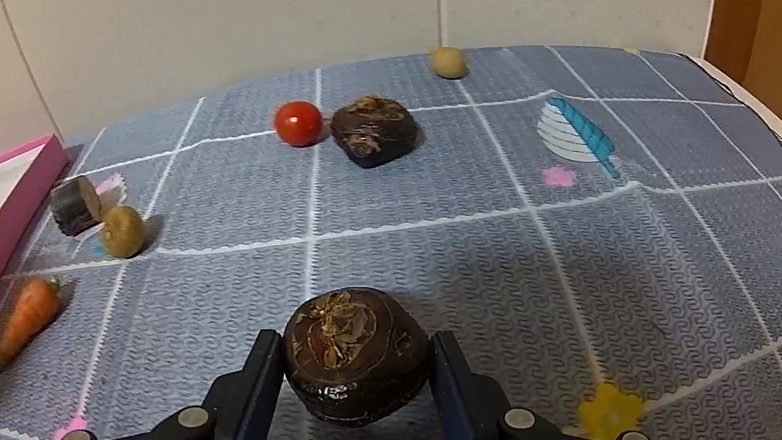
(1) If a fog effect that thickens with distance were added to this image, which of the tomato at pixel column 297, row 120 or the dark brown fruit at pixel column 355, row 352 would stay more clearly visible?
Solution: the dark brown fruit
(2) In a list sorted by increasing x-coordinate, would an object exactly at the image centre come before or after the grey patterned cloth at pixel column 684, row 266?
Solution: before
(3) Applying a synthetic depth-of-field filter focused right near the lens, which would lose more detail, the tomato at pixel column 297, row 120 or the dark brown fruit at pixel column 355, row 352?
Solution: the tomato
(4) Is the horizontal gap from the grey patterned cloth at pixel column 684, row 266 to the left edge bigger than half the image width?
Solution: yes
